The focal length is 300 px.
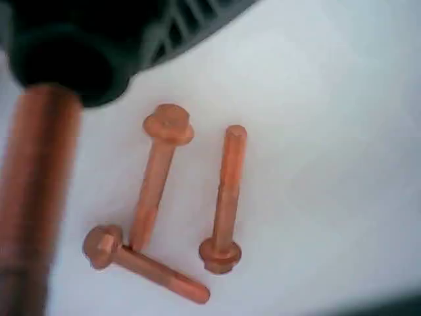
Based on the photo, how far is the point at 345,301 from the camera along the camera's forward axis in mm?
164

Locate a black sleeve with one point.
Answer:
(63, 63)

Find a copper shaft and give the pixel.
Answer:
(34, 197)

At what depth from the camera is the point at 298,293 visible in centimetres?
16.7
